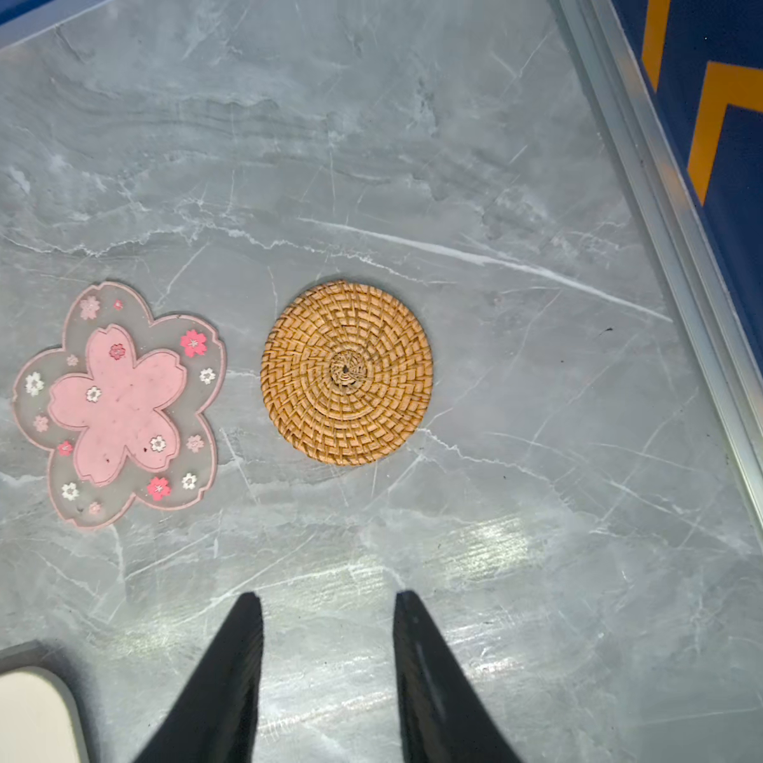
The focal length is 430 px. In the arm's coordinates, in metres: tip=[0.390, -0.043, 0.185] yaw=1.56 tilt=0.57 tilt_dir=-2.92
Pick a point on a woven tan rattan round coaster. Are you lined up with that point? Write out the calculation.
Woven tan rattan round coaster: at (348, 372)
Where the gripper would land: (362, 481)
Offset right in the image ~ -0.008 m
Offset up in the image ~ 0.063 m
Image right, in the arm's axes = (cos(yaw), sin(yaw)) = (cos(1.56), sin(1.56)) = (0.011, 1.000)
Image up, in the arm's axes = (-sin(yaw), cos(yaw)) = (-1.000, 0.011)
Move = offset right * image right + offset up * image up = -0.008 * (0.011, 1.000) + 0.063 * (-1.000, 0.011) = (-0.063, -0.007) m
Target = tip + move = (0.390, -0.043) + (-0.063, -0.007) = (0.327, -0.050) m
Distance to move = sqrt((-0.063)**2 + (-0.007)**2) = 0.063 m
Lined up (within 0.02 m)? 0.063 >= 0.02, so no
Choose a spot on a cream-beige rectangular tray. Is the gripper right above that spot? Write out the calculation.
Cream-beige rectangular tray: at (8, 716)
Where the gripper would land: (362, 481)
Offset right in the image ~ -0.233 m
Offset up in the image ~ -0.147 m
Image right, in the arm's axes = (cos(yaw), sin(yaw)) = (cos(1.56), sin(1.56)) = (0.011, 1.000)
Image up, in the arm's axes = (-sin(yaw), cos(yaw)) = (-1.000, 0.011)
Move = offset right * image right + offset up * image up = -0.233 * (0.011, 1.000) + (-0.147) * (-1.000, 0.011) = (0.144, -0.235) m
Target = tip + move = (0.390, -0.043) + (0.144, -0.235) = (0.534, -0.278) m
Distance to move = sqrt(0.144**2 + (-0.235)**2) = 0.276 m
Lined up (within 0.02 m)? 0.276 >= 0.02, so no
